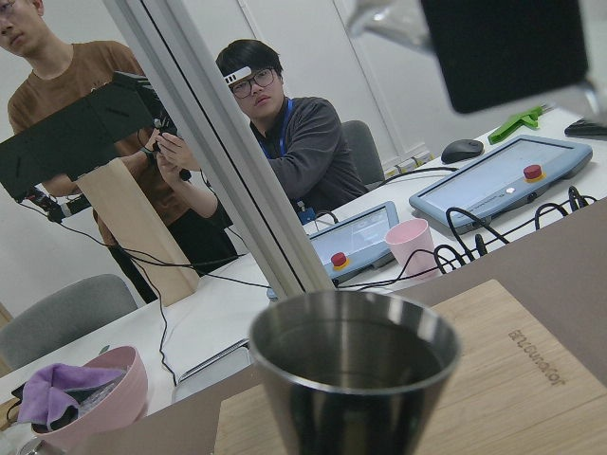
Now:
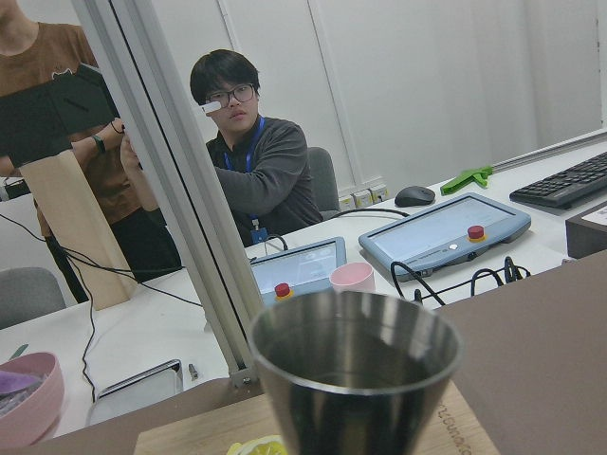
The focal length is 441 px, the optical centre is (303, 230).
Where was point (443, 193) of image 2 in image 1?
[492, 142]
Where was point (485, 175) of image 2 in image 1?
[534, 117]
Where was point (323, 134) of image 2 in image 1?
[358, 108]
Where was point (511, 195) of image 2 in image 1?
[566, 130]
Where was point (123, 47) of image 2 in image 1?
[151, 27]
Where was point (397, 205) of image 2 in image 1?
[445, 162]
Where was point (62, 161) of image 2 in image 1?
[113, 169]
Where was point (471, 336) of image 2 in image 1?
[542, 268]
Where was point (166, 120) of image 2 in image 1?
[202, 93]
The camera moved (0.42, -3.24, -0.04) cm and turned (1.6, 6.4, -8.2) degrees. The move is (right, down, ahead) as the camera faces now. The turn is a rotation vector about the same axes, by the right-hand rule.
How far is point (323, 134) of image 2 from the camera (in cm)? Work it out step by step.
Same point in image 1: (358, 108)
Lens distortion: small
Without the rotation = (358, 108) rotated by (-1.6, -6.4, 8.2) degrees = (324, 128)
Shift in y = 128 - 134 = -6 px, too small to triangulate
Estimated depth ≈ 237.6 cm
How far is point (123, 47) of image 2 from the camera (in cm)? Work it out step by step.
Same point in image 1: (151, 27)
Lens distortion: small
Without the rotation = (151, 27) rotated by (-1.6, -6.4, 8.2) degrees = (127, 10)
Shift in y = 10 - 47 = -37 px
Pixels from centre = 10 - 230 = -220 px
Depth = (focal length × move down - pixels from centre × move ahead) / shift = (441 × (-3.24) - (-220) × (-0.04)) / (-37) = (-1428.84 - 8.8) / (-37) = -1437.64 / (-37) = 38.9 cm
